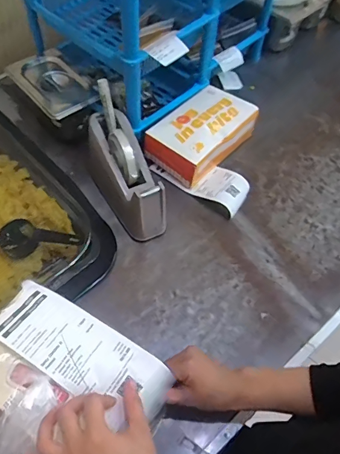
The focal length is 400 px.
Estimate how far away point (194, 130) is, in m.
0.65
